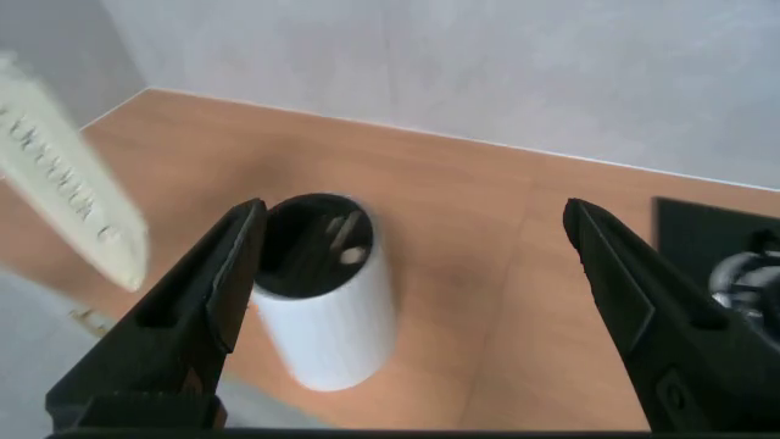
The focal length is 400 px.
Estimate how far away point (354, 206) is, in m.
0.446
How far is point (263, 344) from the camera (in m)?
0.565
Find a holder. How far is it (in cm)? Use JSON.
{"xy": [329, 318], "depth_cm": 39.8}
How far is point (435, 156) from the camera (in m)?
0.835
